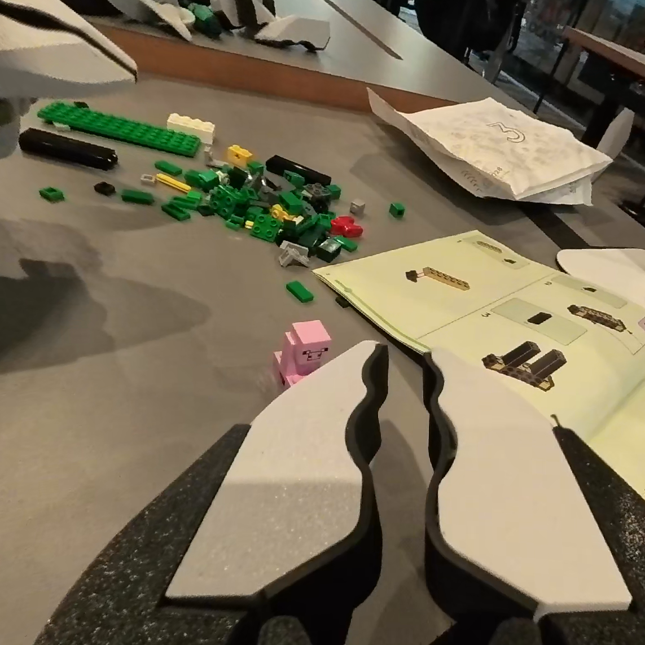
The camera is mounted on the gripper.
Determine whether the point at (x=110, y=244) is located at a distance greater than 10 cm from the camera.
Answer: Yes.
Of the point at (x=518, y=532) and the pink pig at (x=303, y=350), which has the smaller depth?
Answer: The point at (x=518, y=532), by the look of it.
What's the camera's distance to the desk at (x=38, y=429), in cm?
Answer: Approximately 19 cm.
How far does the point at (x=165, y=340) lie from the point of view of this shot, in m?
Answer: Somewhere near 0.23 m.
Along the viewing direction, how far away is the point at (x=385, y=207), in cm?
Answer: I'd say 39 cm.
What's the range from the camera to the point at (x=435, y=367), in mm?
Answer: 110 mm.
